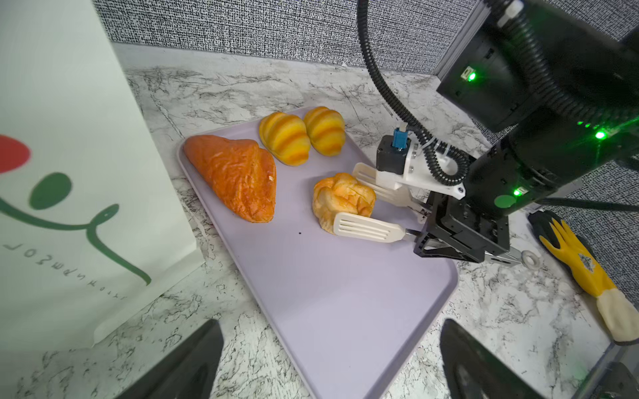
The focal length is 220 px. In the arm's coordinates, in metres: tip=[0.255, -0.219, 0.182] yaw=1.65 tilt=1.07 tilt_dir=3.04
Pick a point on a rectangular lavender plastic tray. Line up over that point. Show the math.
Rectangular lavender plastic tray: at (328, 293)
Where the gripper would land: (274, 349)
Gap right in the image ≈ 0.059 m
Gap up in the image ≈ 0.056 m
Image right, in the arm's axes = (cos(yaw), sin(yaw)) = (cos(1.65), sin(1.65)) = (-0.079, 0.997)
Image up, in the arm's axes = (-sin(yaw), cos(yaw)) = (-0.997, -0.079)
Move = gap right × image right + gap up × image up = 0.059 × (-0.079, 0.997) + 0.056 × (-0.997, -0.079) = (-0.060, 0.054) m
New position = tip + move = (0.255, -0.219) + (-0.060, 0.054) = (0.195, -0.165) m
Distance to move = √((-0.060)² + 0.054²) = 0.081 m
Lined up before the move (within 0.02 m)? 0.081 ≥ 0.02, so no
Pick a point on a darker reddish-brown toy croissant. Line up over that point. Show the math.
Darker reddish-brown toy croissant: at (239, 175)
Where the gripper would land: (274, 349)
Gap right in the image ≈ -0.068 m
Gap up in the image ≈ 0.165 m
Image right, in the arm's axes = (cos(yaw), sin(yaw)) = (cos(1.65), sin(1.65)) = (-0.079, 0.997)
Image up, in the arm's axes = (-sin(yaw), cos(yaw)) = (-0.997, -0.079)
Move = gap right × image right + gap up × image up = -0.068 × (-0.079, 0.997) + 0.165 × (-0.997, -0.079) = (-0.159, -0.081) m
New position = tip + move = (0.255, -0.219) + (-0.159, -0.081) = (0.096, -0.300) m
Distance to move = √((-0.159)² + (-0.081)²) = 0.178 m
Lined up before the move (within 0.02 m)? 0.178 ≥ 0.02, so no
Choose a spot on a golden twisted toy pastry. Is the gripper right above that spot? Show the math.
Golden twisted toy pastry: at (340, 199)
Where the gripper would land: (274, 349)
Gap right in the image ≈ 0.062 m
Gap up in the image ≈ 0.160 m
Image right, in the arm's axes = (cos(yaw), sin(yaw)) = (cos(1.65), sin(1.65)) = (-0.079, 0.997)
Image up, in the arm's axes = (-sin(yaw), cos(yaw)) = (-0.997, -0.079)
Move = gap right × image right + gap up × image up = 0.062 × (-0.079, 0.997) + 0.160 × (-0.997, -0.079) = (-0.164, 0.049) m
New position = tip + move = (0.255, -0.219) + (-0.164, 0.049) = (0.091, -0.170) m
Distance to move = √((-0.164)² + 0.049²) = 0.171 m
Lined up (within 0.02 m)? 0.171 ≥ 0.02, so no
